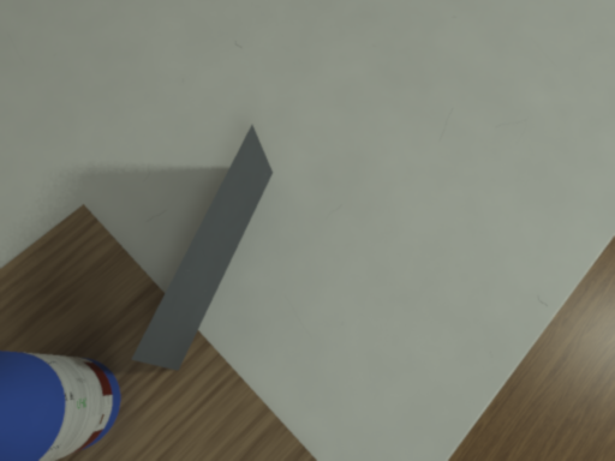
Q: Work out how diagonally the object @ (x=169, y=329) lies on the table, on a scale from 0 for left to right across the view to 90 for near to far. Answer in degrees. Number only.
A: 68
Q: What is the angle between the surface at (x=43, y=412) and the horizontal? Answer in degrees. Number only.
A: 61
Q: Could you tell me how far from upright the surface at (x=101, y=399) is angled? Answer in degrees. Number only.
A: 0
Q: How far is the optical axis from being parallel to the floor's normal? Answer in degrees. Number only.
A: 18
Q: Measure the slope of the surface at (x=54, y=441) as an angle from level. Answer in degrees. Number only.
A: 90
